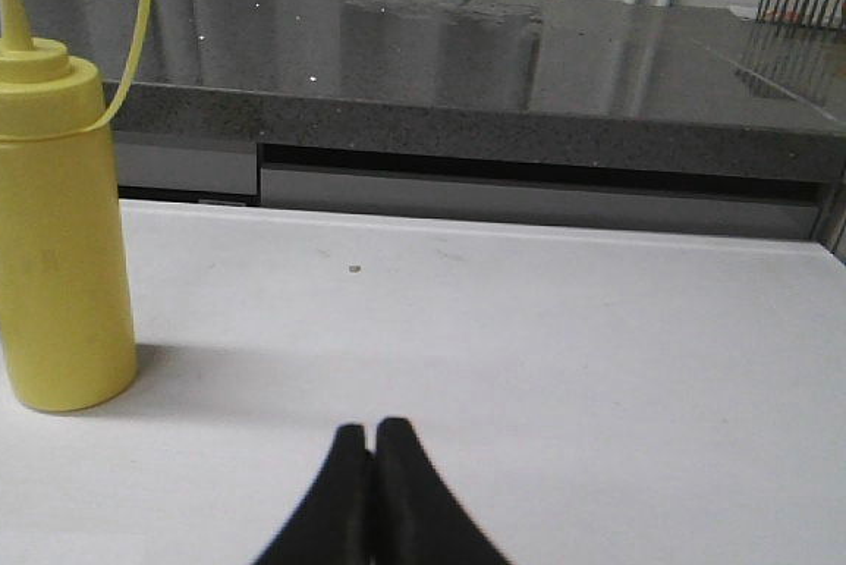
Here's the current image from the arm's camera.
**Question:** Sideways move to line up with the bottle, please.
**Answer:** 142 millimeters left

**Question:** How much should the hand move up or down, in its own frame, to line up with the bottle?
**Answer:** 31 millimeters up

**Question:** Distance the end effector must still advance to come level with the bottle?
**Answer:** 195 millimeters

